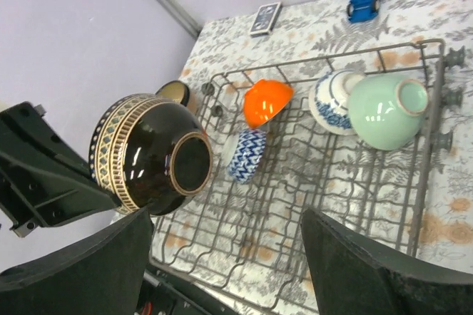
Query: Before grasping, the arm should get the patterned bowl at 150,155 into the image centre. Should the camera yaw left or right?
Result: left
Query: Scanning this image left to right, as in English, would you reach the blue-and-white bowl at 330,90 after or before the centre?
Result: after
